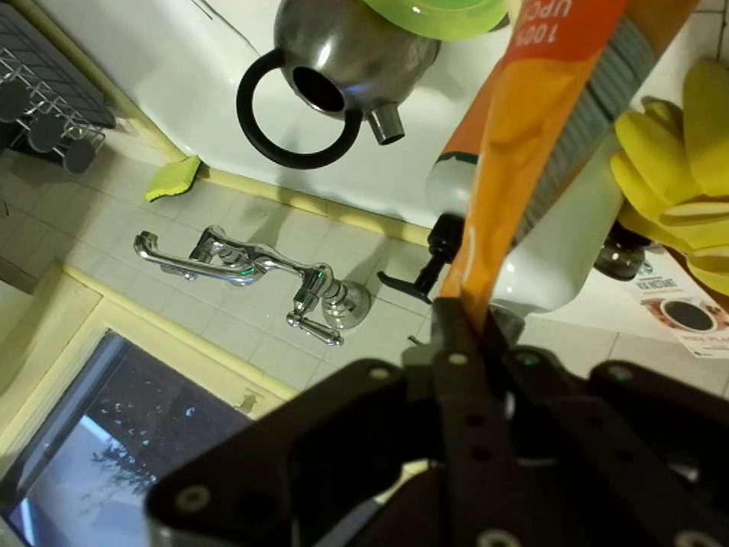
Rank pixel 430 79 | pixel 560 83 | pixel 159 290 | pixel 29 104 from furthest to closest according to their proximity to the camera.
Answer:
pixel 159 290, pixel 29 104, pixel 430 79, pixel 560 83

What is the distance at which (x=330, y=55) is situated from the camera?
60.8cm

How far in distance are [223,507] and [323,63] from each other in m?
0.594

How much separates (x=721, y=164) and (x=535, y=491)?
0.314m

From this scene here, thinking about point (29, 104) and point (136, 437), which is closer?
point (29, 104)

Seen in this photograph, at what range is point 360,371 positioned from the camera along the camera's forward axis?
119mm

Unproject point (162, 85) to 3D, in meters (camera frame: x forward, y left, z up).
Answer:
(0.937, 0.341, 0.317)

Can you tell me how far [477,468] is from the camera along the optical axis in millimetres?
85

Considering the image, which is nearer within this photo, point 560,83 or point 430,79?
point 560,83

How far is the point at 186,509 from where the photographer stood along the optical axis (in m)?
0.082

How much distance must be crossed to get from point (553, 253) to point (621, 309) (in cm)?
28.1

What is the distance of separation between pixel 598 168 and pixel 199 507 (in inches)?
14.14

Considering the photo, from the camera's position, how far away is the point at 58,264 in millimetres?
1108

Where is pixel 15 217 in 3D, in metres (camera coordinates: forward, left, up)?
(1.249, 0.787, 0.126)

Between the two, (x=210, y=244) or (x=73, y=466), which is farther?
(x=73, y=466)

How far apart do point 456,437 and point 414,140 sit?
28.33 inches

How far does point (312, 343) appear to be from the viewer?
0.773 meters

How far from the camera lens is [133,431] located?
992 millimetres

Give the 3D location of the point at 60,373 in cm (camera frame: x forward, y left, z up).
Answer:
(102.7, 56.4, -18.5)

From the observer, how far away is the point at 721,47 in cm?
30.3

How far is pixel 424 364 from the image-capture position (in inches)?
5.30

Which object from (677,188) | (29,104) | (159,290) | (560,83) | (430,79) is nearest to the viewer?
(560,83)

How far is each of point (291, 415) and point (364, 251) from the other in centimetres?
71.1
